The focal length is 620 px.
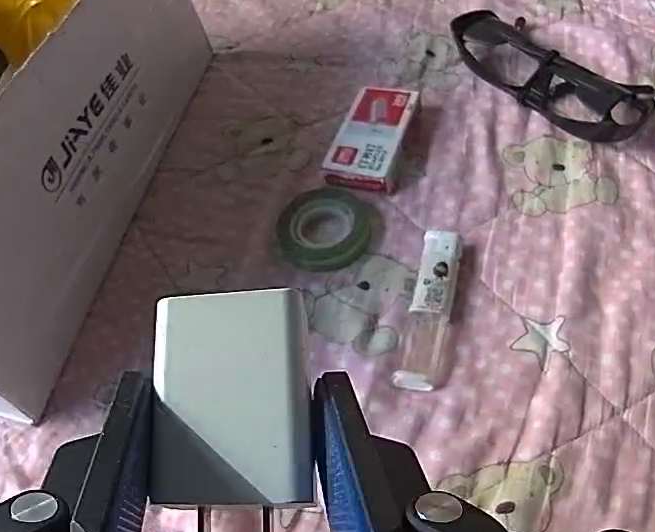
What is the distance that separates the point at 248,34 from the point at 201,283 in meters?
0.236

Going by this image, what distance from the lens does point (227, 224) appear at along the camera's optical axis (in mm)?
342

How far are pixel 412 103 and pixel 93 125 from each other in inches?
7.17

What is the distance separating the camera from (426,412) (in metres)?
0.256

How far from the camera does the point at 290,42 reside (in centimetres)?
43.8

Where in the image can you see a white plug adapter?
(232, 394)

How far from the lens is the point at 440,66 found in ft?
1.282

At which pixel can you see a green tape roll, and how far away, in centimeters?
(327, 224), 32.1 centimeters

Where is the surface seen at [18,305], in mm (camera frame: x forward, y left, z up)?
(267, 146, -20)

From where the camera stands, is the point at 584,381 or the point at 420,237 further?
the point at 420,237

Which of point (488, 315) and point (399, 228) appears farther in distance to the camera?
point (399, 228)

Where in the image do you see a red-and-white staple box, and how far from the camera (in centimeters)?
[371,138], 34.0 centimeters

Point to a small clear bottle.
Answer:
(428, 314)

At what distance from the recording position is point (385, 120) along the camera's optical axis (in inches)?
13.58

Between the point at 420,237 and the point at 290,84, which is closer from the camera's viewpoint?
the point at 420,237

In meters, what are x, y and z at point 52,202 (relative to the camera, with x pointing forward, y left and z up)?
(0.285, 0.137, 0.031)

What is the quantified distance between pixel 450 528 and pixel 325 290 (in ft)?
0.742

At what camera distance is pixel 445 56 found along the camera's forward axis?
0.394 meters

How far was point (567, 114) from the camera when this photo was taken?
344 mm

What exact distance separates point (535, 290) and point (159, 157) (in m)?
0.246

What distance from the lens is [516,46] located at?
355mm
